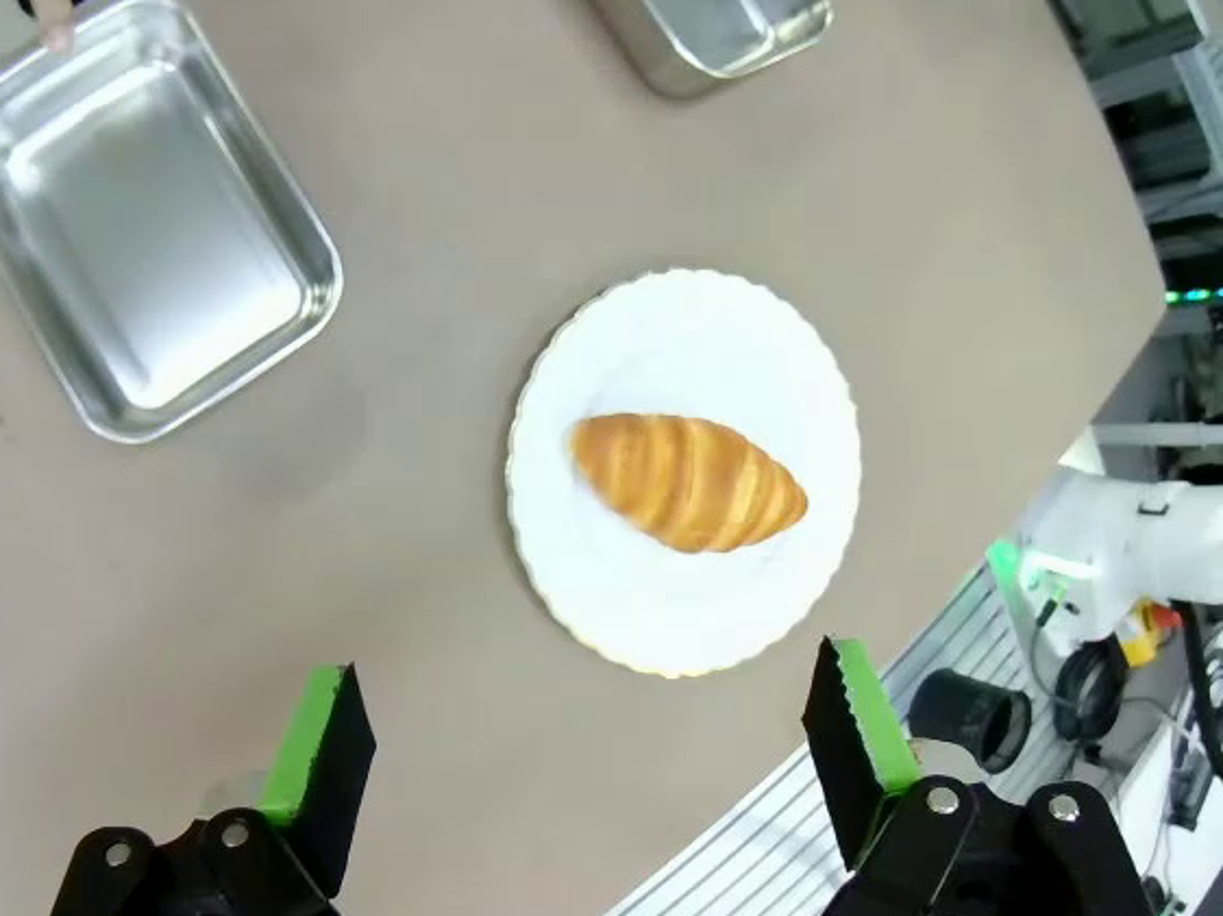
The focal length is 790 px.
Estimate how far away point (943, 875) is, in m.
0.072
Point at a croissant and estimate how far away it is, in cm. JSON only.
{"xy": [690, 479], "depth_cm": 38.8}
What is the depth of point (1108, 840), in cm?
7.0
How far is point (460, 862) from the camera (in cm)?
40.6
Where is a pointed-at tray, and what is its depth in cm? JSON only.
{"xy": [146, 236], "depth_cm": 33.3}
